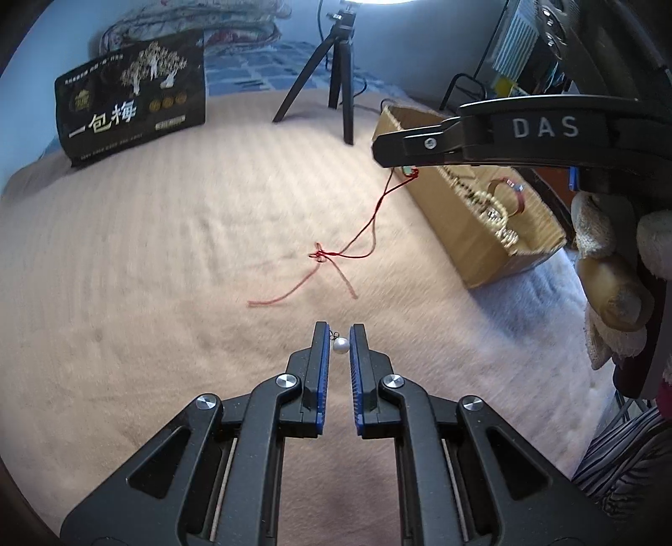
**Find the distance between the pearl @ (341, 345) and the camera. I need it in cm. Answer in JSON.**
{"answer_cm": 11.8}

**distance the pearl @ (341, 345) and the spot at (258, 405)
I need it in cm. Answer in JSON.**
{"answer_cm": 5.8}

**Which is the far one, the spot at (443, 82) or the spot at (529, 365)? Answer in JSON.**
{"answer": "spot at (443, 82)"}

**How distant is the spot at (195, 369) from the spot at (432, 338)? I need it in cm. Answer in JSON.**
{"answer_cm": 17.7}

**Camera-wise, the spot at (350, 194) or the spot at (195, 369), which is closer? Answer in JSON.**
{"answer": "spot at (195, 369)"}

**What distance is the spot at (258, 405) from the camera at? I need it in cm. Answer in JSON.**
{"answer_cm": 6.5}

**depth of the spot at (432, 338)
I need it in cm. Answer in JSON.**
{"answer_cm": 19.1}

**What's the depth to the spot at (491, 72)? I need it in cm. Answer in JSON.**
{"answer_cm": 132.9}

